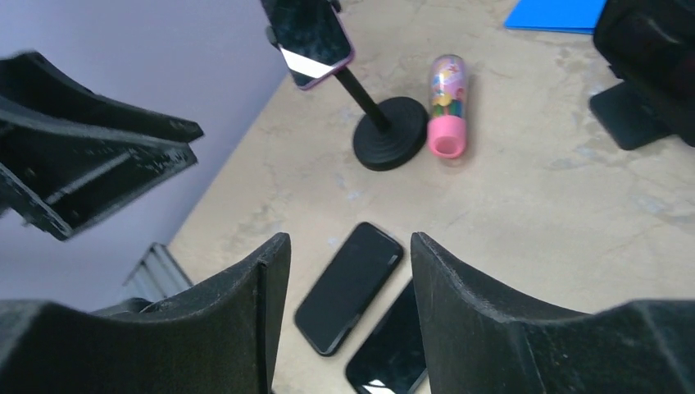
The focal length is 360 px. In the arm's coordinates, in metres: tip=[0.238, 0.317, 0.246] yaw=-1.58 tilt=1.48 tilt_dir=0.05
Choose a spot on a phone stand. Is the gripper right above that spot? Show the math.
Phone stand: pixel (389, 139)
Where the gripper would land: (487, 339)
Offset right in the image ≈ -0.069 m
Offset up in the image ≈ 0.251 m
Image right, in the arm's axes = (cos(yaw), sin(yaw)) = (cos(-1.58), sin(-1.58)) = (-0.009, -1.000)
Image up, in the arm's axes = (-sin(yaw), cos(yaw)) = (1.000, -0.009)
Move = offset right · image right + offset up · image up = -0.069 · (-0.009, -1.000) + 0.251 · (1.000, -0.009) = (0.252, 0.067) m
New position = tip + move = (0.238, 0.317) + (0.252, 0.067) = (0.490, 0.384) m
Length of the move = √(0.252² + 0.067²) = 0.261 m
Lined up (within 0.02 m)? 0.261 ≥ 0.02, so no
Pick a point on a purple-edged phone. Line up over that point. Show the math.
Purple-edged phone: pixel (315, 45)
Where the gripper would land: (487, 339)
Offset right in the image ≈ -0.077 m
Offset up in the image ≈ 0.263 m
Image right, in the arm's axes = (cos(yaw), sin(yaw)) = (cos(-1.58), sin(-1.58)) = (-0.009, -1.000)
Image up, in the arm's axes = (-sin(yaw), cos(yaw)) = (1.000, -0.009)
Move = offset right · image right + offset up · image up = -0.077 · (-0.009, -1.000) + 0.263 · (1.000, -0.009) = (0.264, 0.075) m
New position = tip + move = (0.238, 0.317) + (0.264, 0.075) = (0.502, 0.392) m
Length of the move = √(0.264² + 0.075²) = 0.274 m
Already lined up (within 0.02 m)? 0.274 ≥ 0.02, so no
